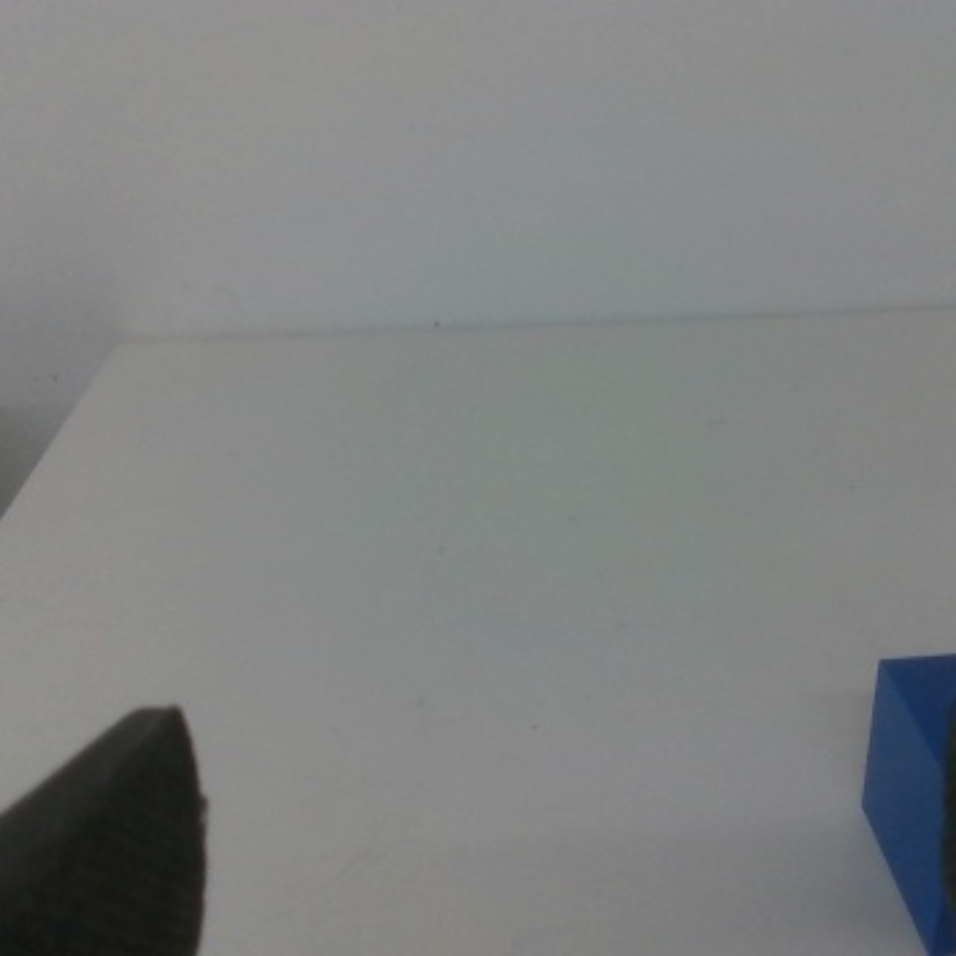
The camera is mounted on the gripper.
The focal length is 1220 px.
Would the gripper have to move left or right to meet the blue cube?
right
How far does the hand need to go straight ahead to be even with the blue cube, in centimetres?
16.3 centimeters
